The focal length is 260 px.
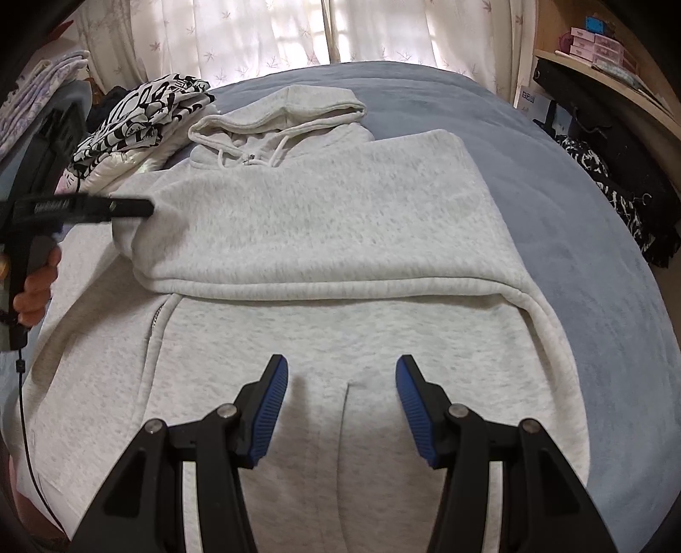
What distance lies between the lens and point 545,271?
0.615 ft

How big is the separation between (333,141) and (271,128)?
14.2 cm

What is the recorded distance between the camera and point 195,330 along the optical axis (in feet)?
0.548

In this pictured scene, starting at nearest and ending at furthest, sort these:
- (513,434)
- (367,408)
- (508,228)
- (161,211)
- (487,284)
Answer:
(513,434) → (367,408) → (487,284) → (161,211) → (508,228)

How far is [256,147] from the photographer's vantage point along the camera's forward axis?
0.317m

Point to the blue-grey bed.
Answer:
(574,238)

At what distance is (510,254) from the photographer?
0.577ft

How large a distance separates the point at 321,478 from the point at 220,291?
0.146m

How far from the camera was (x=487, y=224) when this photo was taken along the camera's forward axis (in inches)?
7.71

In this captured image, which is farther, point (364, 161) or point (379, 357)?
point (364, 161)

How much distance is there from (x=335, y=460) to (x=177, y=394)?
0.354ft

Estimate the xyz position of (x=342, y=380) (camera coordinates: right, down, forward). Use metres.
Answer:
(0.000, 0.050, 0.143)

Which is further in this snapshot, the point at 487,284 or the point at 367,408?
the point at 487,284

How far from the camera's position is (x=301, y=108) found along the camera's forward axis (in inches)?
13.04

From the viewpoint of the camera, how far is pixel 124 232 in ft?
0.602

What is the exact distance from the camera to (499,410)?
0.119 meters

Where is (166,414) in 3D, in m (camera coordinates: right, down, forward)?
(-0.113, 0.078, 0.127)

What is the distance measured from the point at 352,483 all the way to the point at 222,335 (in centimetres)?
12.5
